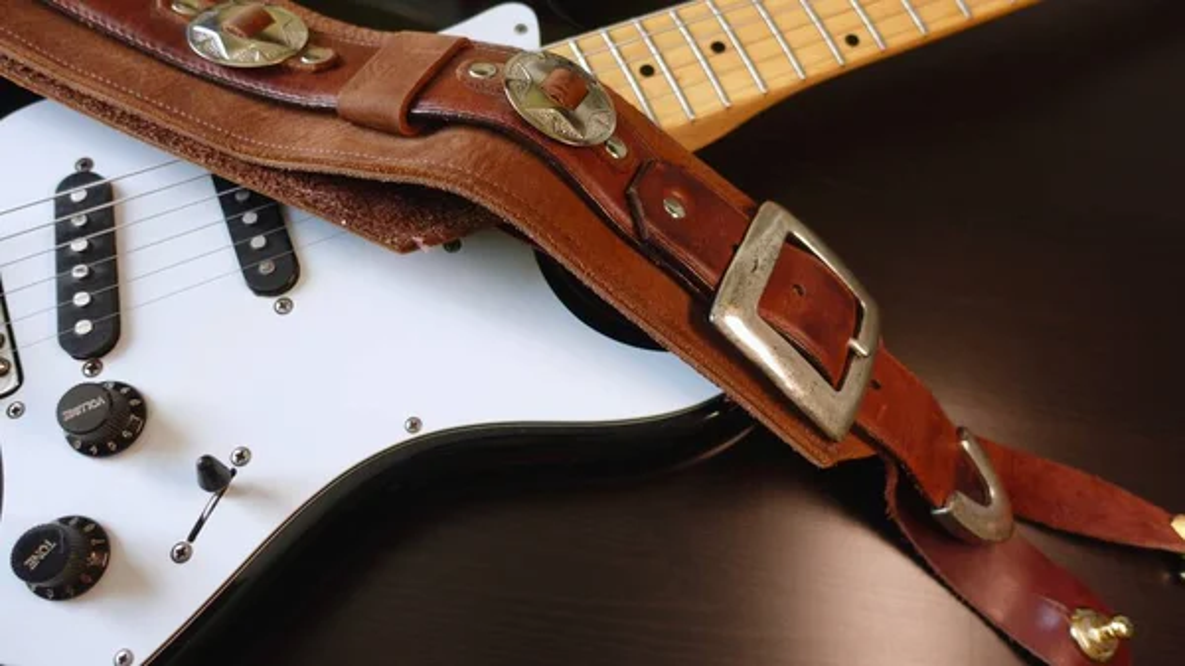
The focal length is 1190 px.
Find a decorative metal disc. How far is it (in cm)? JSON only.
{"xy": [552, 113], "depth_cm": 42.3}
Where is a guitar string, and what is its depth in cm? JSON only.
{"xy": [180, 291], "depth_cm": 47.4}
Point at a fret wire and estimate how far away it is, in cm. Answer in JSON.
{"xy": [666, 72], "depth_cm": 52.5}
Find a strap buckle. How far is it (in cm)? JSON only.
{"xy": [777, 346], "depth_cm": 42.4}
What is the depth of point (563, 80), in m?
0.43
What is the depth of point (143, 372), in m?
0.46
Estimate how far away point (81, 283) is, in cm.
46.9
